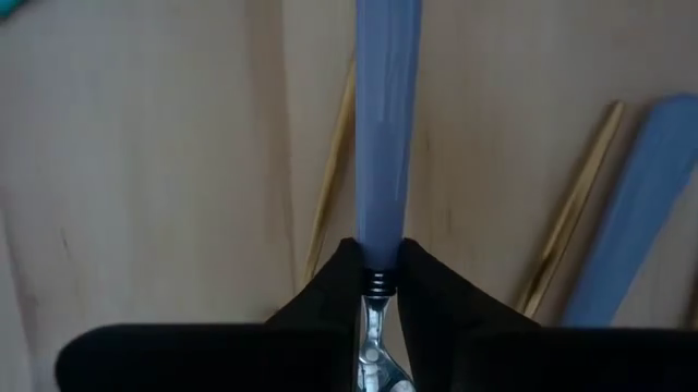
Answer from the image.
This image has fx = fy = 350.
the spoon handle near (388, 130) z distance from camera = 3.3 in.
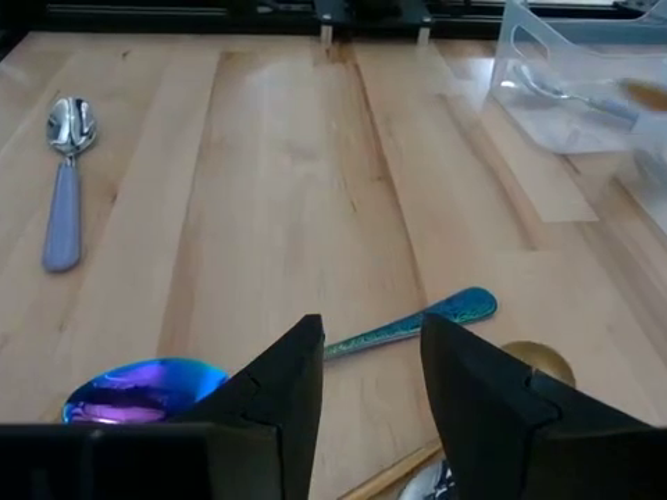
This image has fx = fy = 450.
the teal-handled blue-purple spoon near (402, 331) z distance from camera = 9.0 in.
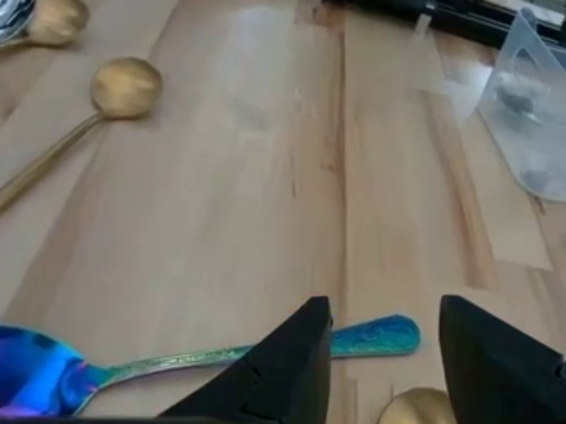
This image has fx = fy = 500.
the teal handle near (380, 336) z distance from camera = 9.1 in.
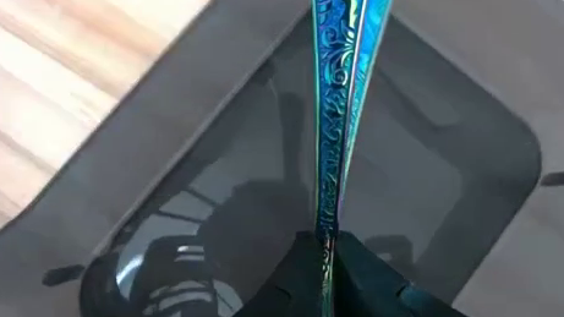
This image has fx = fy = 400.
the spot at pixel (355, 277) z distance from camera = 3.1 in.
